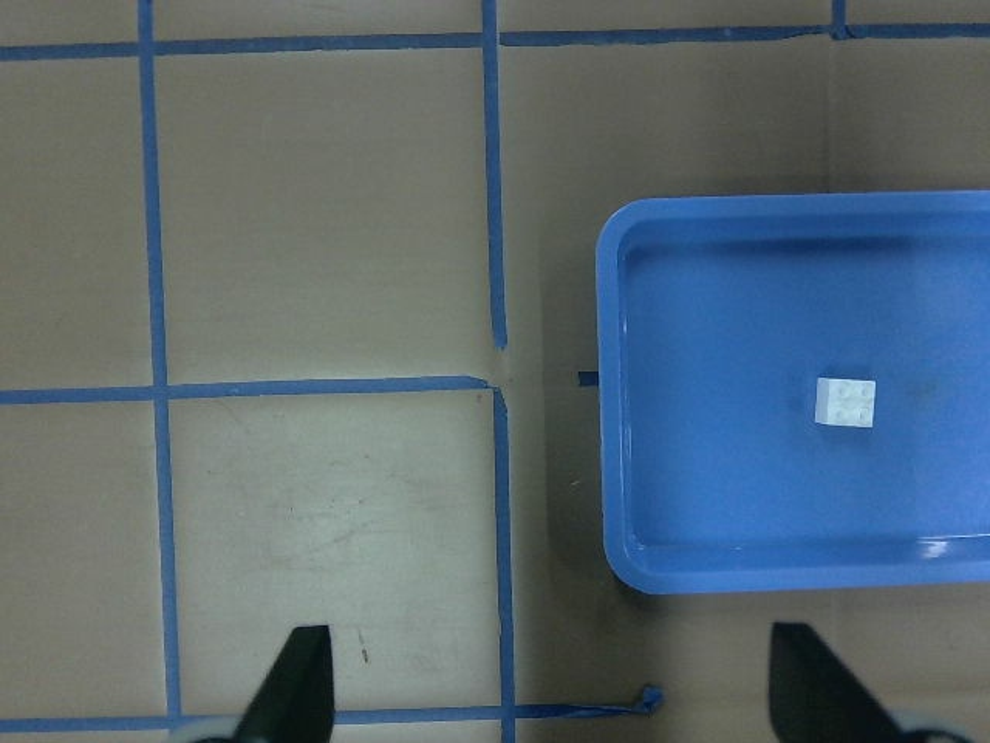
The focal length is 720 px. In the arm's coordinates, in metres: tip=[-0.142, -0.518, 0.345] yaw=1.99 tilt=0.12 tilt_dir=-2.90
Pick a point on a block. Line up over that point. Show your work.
Block: at (843, 401)
Where the gripper would land: (510, 458)
Offset right in the picture ≈ 0.229 m
Offset up in the picture ≈ 0.037 m
Picture right, in the arm's axes = (cos(yaw), sin(yaw)) = (cos(1.99), sin(1.99)) = (-0.407, 0.913)
Picture up, in the arm's axes = (-sin(yaw), cos(yaw)) = (-0.913, -0.407)
Move = offset right × picture right + offset up × picture up = 0.229 × (-0.407, 0.913) + 0.037 × (-0.913, -0.407) = (-0.127, 0.194) m
Goal = tip + move = (-0.142, -0.518) + (-0.127, 0.194) = (-0.269, -0.324) m
Distance to move = √((-0.127)² + 0.194²) = 0.232 m
Already lined up (within 0.02 m)? 0.232 ≥ 0.02, so no
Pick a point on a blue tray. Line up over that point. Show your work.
Blue tray: at (737, 301)
Where the gripper would land: (510, 458)
Offset right in the picture ≈ 0.162 m
Offset up in the picture ≈ 0.108 m
Picture right, in the arm's axes = (cos(yaw), sin(yaw)) = (cos(1.99), sin(1.99)) = (-0.407, 0.913)
Picture up, in the arm's axes = (-sin(yaw), cos(yaw)) = (-0.913, -0.407)
Move = offset right × picture right + offset up × picture up = 0.162 × (-0.407, 0.913) + 0.108 × (-0.913, -0.407) = (-0.165, 0.104) m
Goal = tip + move = (-0.142, -0.518) + (-0.165, 0.104) = (-0.307, -0.414) m
Distance to move = √((-0.165)² + 0.104²) = 0.195 m
Already lined up (within 0.02 m)? 0.195 ≥ 0.02, so no
